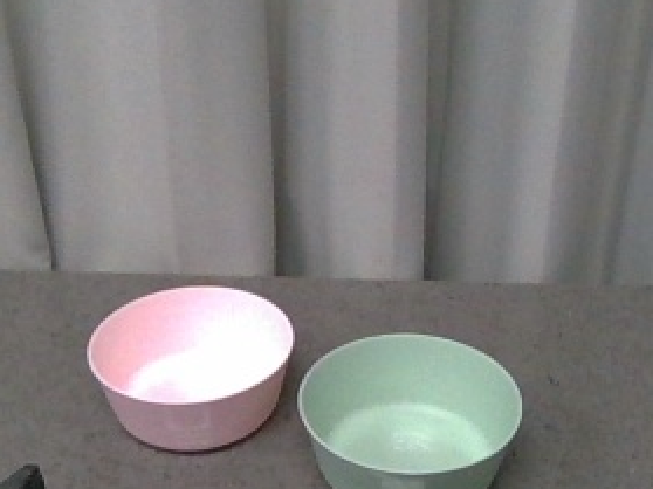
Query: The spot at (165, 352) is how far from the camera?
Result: 23.4 inches
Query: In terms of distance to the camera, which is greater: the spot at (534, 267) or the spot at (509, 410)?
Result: the spot at (534, 267)
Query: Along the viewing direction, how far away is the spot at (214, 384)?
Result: 22.9 inches
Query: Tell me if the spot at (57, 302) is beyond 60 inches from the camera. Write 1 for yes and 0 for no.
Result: 0
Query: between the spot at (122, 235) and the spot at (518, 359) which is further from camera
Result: the spot at (122, 235)
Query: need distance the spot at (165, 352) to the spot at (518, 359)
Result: 9.0 inches
